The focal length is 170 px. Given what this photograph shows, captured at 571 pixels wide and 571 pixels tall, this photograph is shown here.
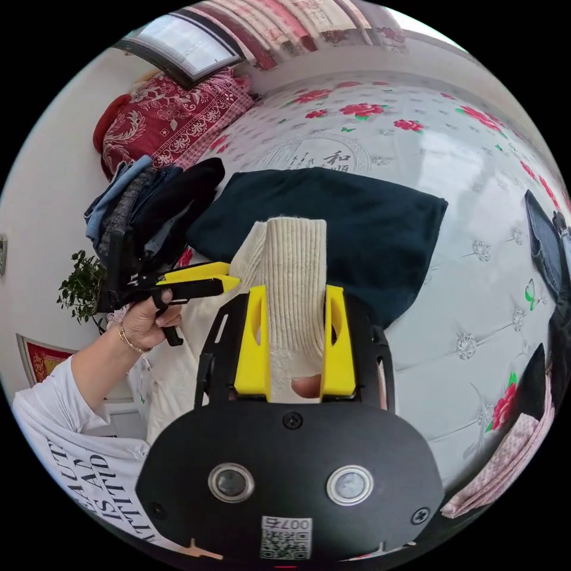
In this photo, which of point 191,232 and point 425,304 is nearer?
point 425,304

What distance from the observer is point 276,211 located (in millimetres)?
237

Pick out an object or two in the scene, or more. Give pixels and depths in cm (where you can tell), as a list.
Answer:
- green garment (356, 226): 17.0 cm
- red pillow (171, 119)
- flowered bed sheet (465, 332)
- plant (80, 286)
- pink garment (505, 465)
- collar (294, 255)

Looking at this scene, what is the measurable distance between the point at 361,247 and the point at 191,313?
294 mm

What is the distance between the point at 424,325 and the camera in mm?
140

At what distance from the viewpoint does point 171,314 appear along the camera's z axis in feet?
0.653

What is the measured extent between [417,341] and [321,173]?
0.844ft

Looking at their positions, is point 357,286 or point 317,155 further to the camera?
point 317,155

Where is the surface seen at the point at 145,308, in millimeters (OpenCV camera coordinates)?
(-174, 22, 164)

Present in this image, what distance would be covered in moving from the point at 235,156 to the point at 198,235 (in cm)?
36.4

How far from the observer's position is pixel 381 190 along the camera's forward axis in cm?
16.9

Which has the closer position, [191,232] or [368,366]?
[368,366]

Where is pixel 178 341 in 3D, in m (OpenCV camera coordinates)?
(-0.168, 0.078, 0.223)

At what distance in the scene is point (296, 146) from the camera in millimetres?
315

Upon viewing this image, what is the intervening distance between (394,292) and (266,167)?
383 mm

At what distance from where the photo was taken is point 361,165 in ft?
0.739

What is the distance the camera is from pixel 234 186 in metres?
0.315

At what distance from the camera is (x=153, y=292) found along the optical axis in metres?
0.157
